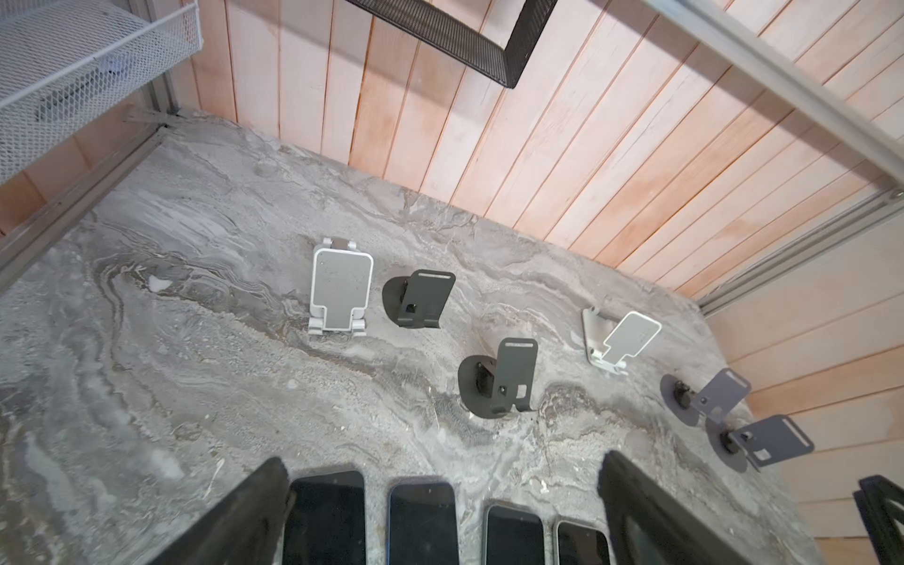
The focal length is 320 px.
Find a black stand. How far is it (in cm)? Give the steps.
Location: (481, 373)
Endpoints: (458, 376), (532, 379)
Apparent size = sqrt((532 - 458)^2 + (379 - 376)^2) = 74 px
Real size: about 9.9 cm
Distance = focal length * real size / apparent size = 320 * 9.9 / 74 = 42.8 cm
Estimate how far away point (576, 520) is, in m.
0.385
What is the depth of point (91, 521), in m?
0.243
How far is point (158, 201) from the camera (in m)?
0.401
